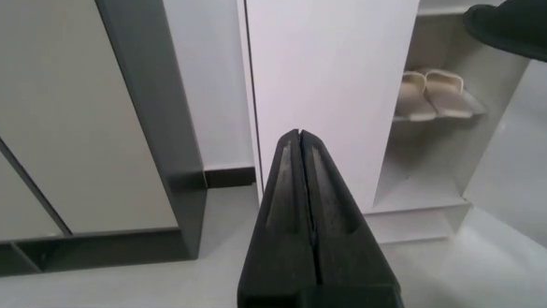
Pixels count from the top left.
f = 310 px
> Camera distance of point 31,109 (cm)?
approx. 55.5 centimeters
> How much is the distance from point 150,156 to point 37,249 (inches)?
approx. 20.4 inches
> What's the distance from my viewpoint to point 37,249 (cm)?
approx. 85.2 centimeters
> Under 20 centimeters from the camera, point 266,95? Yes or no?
no
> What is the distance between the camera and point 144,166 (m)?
approx. 0.647 meters
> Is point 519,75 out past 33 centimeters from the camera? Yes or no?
yes
